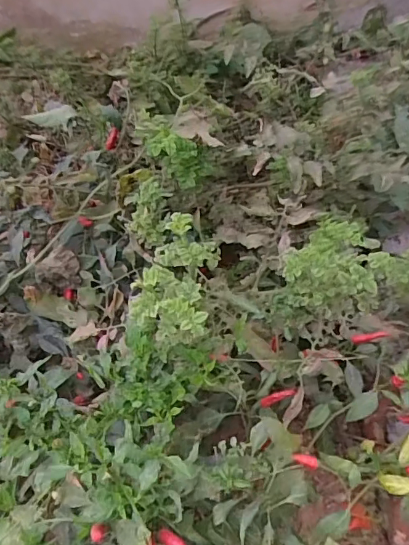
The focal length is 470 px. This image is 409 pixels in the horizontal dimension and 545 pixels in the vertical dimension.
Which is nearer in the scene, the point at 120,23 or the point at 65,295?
the point at 65,295

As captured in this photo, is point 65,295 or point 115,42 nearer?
point 65,295

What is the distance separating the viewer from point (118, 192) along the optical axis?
0.542 meters

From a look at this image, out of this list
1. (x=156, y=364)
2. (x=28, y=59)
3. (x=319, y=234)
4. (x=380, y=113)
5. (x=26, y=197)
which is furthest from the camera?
(x=28, y=59)

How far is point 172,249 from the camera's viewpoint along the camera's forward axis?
360mm

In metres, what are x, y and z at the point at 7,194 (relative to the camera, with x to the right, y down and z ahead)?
(-0.210, -0.083, 0.490)

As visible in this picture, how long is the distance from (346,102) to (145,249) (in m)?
0.360

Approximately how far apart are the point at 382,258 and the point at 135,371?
0.781 feet

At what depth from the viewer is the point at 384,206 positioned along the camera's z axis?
2.556 feet

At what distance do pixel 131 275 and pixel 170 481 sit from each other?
0.903 feet

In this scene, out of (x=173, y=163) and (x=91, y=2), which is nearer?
(x=173, y=163)

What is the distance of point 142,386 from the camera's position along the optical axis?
394 mm

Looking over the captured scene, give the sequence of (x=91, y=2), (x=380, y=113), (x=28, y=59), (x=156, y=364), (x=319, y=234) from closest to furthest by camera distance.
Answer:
1. (x=156, y=364)
2. (x=319, y=234)
3. (x=380, y=113)
4. (x=28, y=59)
5. (x=91, y=2)

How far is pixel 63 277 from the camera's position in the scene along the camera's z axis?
593mm

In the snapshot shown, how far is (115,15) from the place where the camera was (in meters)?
1.144

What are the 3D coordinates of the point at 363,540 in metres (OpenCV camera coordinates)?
(0.236, 0.398, 0.721)

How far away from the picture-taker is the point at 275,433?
0.459m

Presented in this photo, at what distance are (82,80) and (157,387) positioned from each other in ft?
2.790

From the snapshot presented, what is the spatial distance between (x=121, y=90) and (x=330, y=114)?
315 mm

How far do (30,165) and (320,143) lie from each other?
56.1 centimetres

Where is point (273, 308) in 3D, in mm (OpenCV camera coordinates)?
(67, 35, 458)

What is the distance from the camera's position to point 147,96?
2.692 ft

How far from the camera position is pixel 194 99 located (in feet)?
2.482
